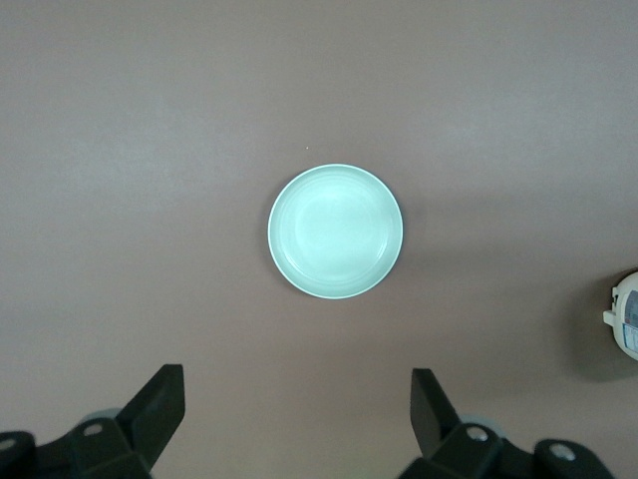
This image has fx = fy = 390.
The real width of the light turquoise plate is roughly 18.2 cm.
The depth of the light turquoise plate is 54.1 cm.
